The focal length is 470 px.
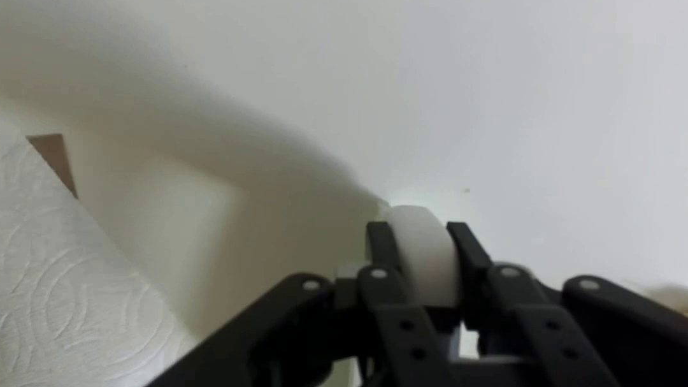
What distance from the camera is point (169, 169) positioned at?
0.663 feet

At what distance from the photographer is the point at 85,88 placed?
0.198m

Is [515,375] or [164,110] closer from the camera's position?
[515,375]

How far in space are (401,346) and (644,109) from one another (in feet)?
0.509

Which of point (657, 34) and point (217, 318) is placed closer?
point (657, 34)

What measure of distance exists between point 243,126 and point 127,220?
0.225 feet

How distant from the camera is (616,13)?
181 mm

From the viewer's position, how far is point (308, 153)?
0.646 feet

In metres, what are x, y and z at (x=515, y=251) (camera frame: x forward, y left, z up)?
(0.199, -0.072, -0.025)

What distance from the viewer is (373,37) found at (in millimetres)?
187

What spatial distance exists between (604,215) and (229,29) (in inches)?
6.72

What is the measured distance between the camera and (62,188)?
20.6cm

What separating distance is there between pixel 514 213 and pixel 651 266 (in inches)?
2.38

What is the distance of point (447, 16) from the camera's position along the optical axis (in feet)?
0.605

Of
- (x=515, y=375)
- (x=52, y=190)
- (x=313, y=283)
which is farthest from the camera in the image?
(x=52, y=190)

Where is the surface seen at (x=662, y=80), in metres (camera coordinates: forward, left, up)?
(0.184, -0.122, 0.043)

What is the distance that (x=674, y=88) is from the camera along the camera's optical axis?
0.184 m

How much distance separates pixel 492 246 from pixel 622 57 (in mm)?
88

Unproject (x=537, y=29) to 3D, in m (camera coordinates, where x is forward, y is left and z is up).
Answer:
(0.183, -0.074, 0.063)

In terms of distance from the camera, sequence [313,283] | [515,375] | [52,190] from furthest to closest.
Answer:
[52,190] → [313,283] → [515,375]

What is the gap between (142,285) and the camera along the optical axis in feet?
0.691

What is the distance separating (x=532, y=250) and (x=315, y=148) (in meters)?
0.101

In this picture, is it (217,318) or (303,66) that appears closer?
(303,66)
